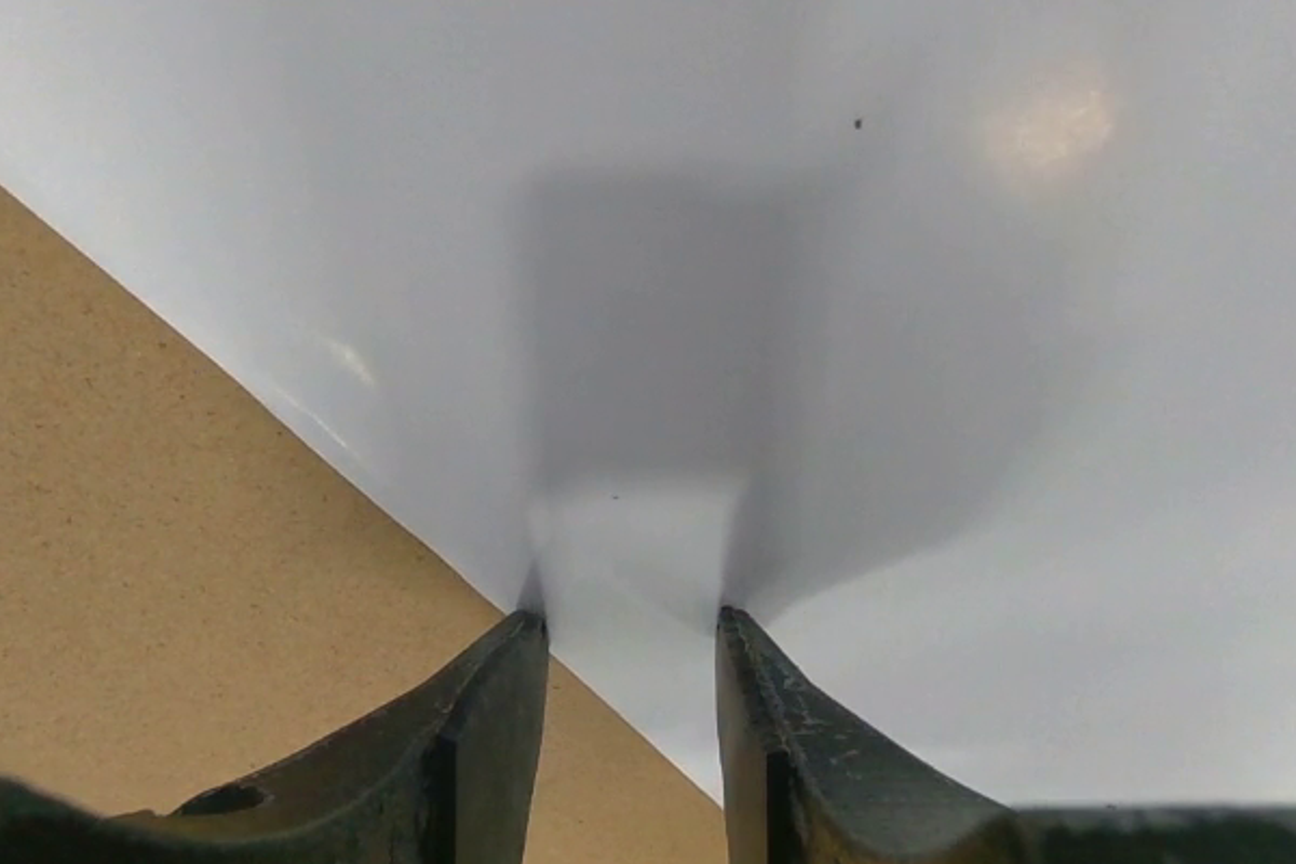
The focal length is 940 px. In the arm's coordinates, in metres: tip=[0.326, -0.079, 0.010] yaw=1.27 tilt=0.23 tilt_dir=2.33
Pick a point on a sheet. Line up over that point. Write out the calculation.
Sheet: at (986, 329)
Where the gripper would land: (623, 614)
Error right in the image ≈ 0.047 m
Error up in the image ≈ 0.051 m
Image right, in the arm's axes = (cos(yaw), sin(yaw)) = (cos(1.27), sin(1.27)) = (0.296, 0.955)
Image up, in the arm's axes = (-sin(yaw), cos(yaw)) = (-0.955, 0.296)
Move = error right · image right + error up · image up = 0.047 · (0.296, 0.955) + 0.051 · (-0.955, 0.296) = (-0.035, 0.060) m
New position = tip + move = (0.326, -0.079) + (-0.035, 0.060) = (0.291, -0.019) m
Length of the move = √((-0.035)² + 0.060²) = 0.069 m
Lined up already (within 0.02 m)? 0.069 ≥ 0.02, so no
